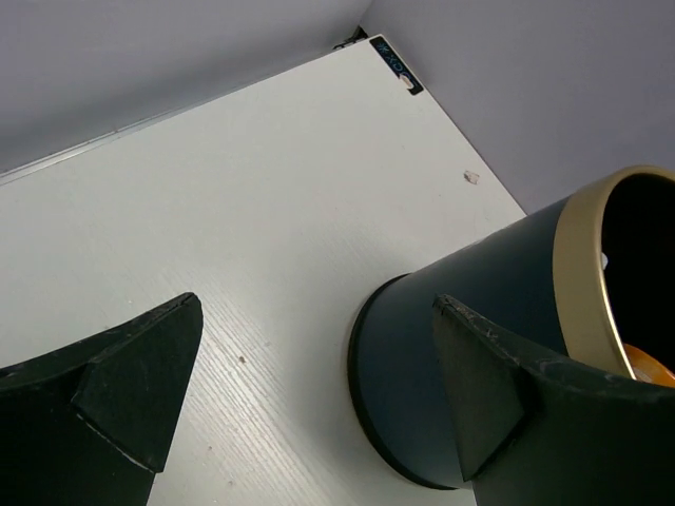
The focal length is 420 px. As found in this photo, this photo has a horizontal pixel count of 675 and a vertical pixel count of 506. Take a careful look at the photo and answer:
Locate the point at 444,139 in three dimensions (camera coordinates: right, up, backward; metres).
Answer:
(0.175, 0.179, -0.629)

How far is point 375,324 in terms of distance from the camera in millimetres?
408

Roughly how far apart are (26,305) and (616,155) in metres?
0.672

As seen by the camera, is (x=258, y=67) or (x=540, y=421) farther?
(x=258, y=67)

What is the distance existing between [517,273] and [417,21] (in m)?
0.503

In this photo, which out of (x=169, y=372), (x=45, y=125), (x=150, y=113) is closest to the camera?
(x=169, y=372)

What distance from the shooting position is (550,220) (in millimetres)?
256

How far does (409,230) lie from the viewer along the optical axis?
53.5 centimetres

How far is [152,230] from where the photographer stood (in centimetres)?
39.6

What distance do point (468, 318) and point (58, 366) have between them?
99mm

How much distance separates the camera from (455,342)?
0.399 feet

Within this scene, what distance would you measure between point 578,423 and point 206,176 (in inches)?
16.90

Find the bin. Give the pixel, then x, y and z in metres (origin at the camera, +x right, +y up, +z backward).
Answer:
(496, 279), at (0.110, -0.015, -0.273)

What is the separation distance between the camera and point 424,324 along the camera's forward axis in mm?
332

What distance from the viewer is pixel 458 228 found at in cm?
57.5

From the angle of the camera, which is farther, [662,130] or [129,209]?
[662,130]

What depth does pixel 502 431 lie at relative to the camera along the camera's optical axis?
0.286 feet

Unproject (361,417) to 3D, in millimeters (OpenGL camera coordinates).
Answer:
(31, -159, -408)
